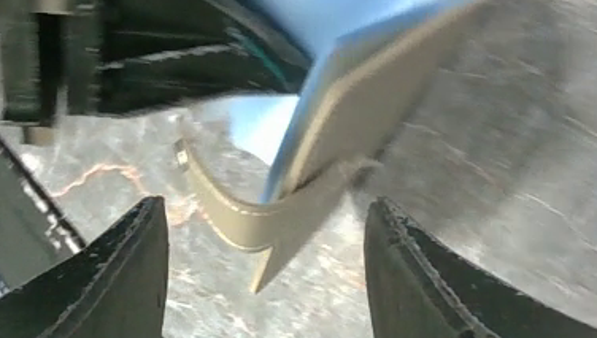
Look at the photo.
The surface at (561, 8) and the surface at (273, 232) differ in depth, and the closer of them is the surface at (273, 232).
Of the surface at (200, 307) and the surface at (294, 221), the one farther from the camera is the surface at (200, 307).
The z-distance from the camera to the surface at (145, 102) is 23 cm.
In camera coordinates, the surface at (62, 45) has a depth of 20 cm.
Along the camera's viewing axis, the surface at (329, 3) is 22 cm out.
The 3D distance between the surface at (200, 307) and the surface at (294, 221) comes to 13 cm.
